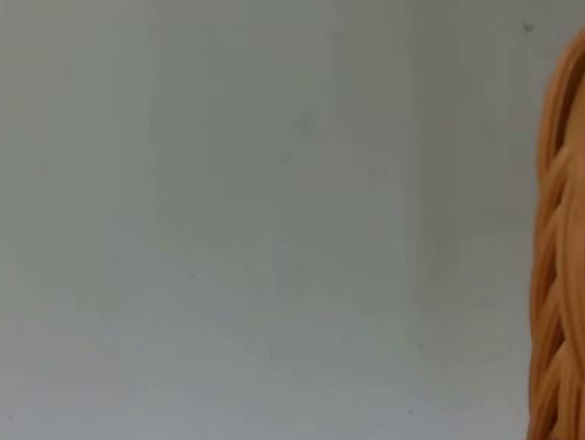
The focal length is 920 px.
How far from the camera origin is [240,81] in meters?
0.27

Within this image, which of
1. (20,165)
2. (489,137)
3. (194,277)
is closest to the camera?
(20,165)

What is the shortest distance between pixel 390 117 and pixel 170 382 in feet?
0.35

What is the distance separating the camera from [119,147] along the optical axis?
0.840 feet

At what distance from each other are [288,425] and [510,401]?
0.273 ft

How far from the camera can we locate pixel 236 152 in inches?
10.66

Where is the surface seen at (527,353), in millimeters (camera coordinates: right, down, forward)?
(80, 46, 320)

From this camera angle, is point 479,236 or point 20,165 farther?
point 479,236

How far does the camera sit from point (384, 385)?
0.30 m

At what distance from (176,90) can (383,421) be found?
4.90 inches

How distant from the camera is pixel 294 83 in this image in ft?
0.91

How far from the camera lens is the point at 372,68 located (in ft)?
0.94

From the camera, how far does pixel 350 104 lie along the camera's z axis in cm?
28.6

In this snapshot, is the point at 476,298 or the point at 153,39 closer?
the point at 153,39

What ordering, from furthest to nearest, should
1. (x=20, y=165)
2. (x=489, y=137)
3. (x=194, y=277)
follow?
(x=489, y=137)
(x=194, y=277)
(x=20, y=165)

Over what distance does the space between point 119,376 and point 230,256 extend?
0.05 metres

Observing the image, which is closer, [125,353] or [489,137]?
[125,353]

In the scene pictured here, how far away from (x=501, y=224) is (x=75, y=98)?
14.7 centimetres

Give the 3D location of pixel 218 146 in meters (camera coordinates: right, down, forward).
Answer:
(-0.022, -0.021, 0.268)

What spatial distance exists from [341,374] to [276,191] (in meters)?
0.06

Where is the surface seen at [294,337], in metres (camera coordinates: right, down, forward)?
(0.001, 0.036, 0.282)

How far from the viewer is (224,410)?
27.4cm

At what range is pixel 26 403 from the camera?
0.816 ft
